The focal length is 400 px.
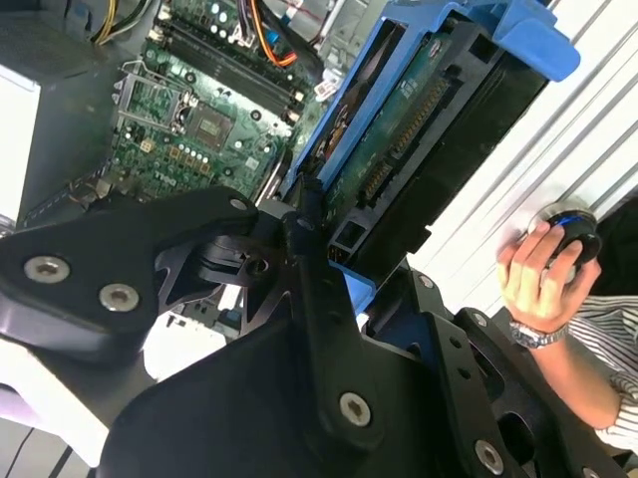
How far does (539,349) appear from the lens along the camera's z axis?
53.8 centimetres

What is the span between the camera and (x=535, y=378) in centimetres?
10.3

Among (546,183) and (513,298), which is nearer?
(546,183)

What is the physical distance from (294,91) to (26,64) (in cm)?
21.7

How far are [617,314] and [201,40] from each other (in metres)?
0.841

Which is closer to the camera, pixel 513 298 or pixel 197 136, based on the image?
pixel 197 136

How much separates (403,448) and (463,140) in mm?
79

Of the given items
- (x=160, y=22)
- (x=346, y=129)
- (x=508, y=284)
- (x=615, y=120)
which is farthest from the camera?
(x=508, y=284)

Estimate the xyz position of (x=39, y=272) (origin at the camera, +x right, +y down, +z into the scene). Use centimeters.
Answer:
(-4.7, 0.6, 6.6)

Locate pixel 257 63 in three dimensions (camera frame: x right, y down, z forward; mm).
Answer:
(-58, -168, 381)

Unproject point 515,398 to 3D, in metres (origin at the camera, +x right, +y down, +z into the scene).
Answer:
(0.051, 0.042, 0.101)

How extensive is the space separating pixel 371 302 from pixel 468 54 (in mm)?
80

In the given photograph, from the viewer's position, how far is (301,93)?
1.270 ft

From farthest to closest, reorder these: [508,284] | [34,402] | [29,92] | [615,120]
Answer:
[508,284] → [615,120] → [29,92] → [34,402]

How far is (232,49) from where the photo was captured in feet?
1.236

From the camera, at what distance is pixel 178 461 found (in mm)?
55

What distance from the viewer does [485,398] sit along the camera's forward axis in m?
0.083

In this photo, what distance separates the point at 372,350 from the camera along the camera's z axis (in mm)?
91

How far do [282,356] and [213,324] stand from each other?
31.8 centimetres

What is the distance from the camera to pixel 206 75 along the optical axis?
39.3cm

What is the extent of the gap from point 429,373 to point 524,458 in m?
0.030

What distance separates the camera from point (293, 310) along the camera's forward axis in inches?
3.48

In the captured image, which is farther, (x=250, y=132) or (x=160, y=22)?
(x=250, y=132)
